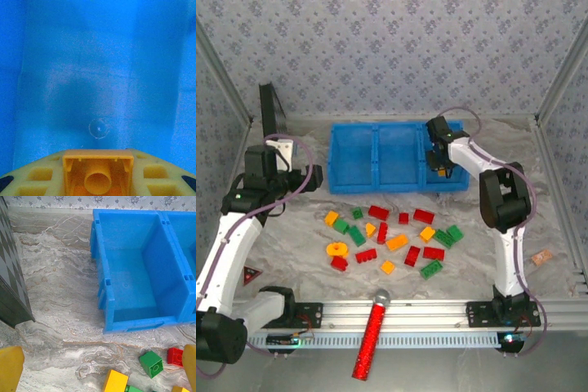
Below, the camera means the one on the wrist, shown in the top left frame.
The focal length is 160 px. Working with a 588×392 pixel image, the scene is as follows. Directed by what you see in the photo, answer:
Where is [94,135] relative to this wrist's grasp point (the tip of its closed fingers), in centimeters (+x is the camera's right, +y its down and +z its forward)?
(-0.2, -0.6, 3.3)

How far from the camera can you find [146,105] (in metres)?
0.131

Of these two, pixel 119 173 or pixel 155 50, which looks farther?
pixel 155 50

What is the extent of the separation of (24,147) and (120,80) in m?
0.091

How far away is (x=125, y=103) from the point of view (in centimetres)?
12.8

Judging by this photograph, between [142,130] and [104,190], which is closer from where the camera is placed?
[104,190]

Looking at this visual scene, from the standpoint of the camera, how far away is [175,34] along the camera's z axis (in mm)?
131

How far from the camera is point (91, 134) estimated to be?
126 millimetres

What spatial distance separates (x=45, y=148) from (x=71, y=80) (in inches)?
2.23

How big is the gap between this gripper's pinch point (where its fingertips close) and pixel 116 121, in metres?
0.042

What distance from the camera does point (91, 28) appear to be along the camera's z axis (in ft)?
0.403

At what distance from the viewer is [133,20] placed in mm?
126

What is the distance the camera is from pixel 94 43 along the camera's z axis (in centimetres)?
12.4

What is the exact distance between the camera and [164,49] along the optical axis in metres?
0.130

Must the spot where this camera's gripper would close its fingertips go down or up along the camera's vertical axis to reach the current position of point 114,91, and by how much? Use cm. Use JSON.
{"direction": "up", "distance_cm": 4.1}

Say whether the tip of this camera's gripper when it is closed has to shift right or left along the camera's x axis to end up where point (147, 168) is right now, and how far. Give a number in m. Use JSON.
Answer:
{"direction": "right", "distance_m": 0.023}

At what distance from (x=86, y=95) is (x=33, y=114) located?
0.043 m

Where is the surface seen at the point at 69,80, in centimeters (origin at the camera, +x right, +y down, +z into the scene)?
(-2.2, -1.4, 12.2)

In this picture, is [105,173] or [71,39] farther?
[71,39]

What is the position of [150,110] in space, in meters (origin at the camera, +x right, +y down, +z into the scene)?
(0.043, 0.011, 0.131)

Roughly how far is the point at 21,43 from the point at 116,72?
0.241 feet

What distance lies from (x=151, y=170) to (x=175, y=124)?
7.4 centimetres

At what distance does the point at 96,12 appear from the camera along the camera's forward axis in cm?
12.3

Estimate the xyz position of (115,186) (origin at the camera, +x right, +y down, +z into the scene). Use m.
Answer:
(0.009, 0.044, 0.078)
